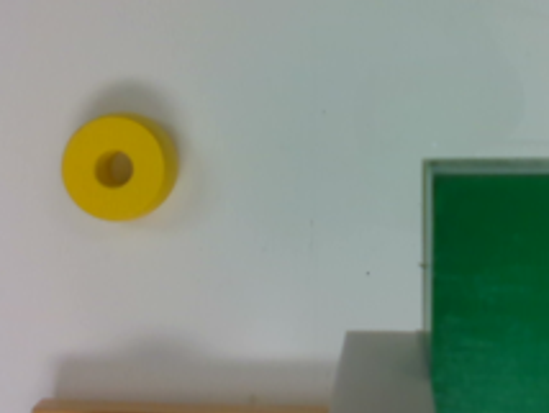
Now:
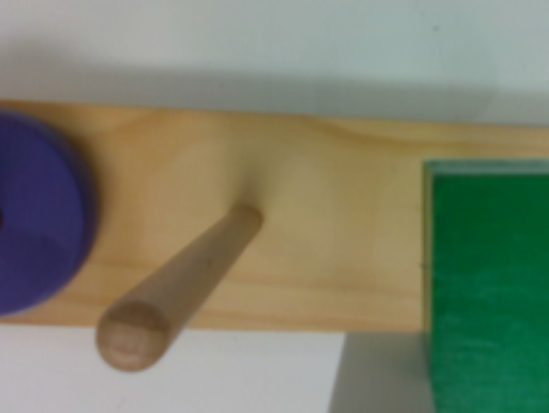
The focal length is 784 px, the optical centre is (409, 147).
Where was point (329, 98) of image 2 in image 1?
hidden
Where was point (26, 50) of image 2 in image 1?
[156, 346]
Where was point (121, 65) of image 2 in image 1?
[240, 358]
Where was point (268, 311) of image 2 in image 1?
out of view
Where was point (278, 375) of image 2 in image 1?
out of view
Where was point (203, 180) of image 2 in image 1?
out of view
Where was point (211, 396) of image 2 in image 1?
out of view
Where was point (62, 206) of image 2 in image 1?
out of view
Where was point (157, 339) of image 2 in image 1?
out of view
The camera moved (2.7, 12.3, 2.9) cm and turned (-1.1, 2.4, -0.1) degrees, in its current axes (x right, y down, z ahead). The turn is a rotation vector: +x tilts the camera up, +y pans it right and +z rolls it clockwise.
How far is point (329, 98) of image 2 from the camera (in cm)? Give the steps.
Match in image 1: hidden, so can't triangulate
Depth by eye ≈ 33.3 cm
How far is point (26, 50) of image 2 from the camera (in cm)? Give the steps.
Match in image 1: (156, 346)
Lens distortion: small
With the camera's turn undone = (156, 346) rotated by (1.1, -2.4, 0.1) degrees = (120, 332)
Parallax in y = 332 - 50 = 282 px
Pixels from centre = 332 - 147 = 185 px
Depth = (focal length × move down - pixels from centre × move ahead) / parallax = (784 × 12.3 - 185 × 2.9) / 282 = (9643.2 - 536.5) / 282 = 9106.7 / 282 = 32.3 cm
